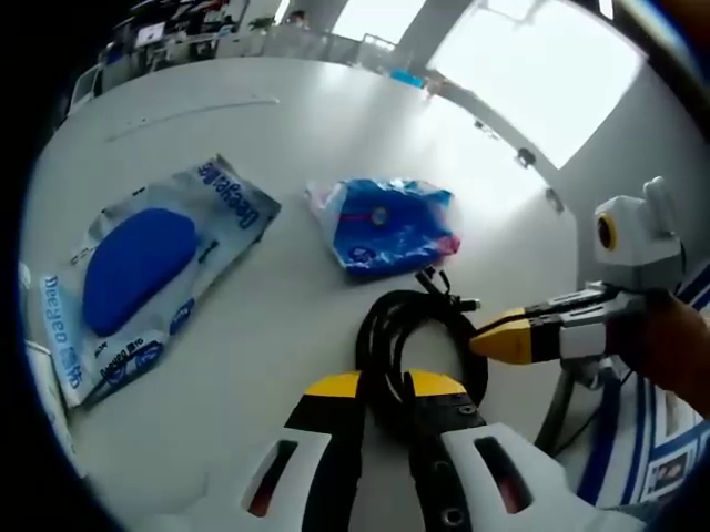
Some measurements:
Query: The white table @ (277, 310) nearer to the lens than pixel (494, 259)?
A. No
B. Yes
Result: B
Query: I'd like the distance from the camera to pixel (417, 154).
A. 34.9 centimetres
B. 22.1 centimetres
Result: A
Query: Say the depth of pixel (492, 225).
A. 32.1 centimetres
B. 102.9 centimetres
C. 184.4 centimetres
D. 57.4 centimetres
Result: A
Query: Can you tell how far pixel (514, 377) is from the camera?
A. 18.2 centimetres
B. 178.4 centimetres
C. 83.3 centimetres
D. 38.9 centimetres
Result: A
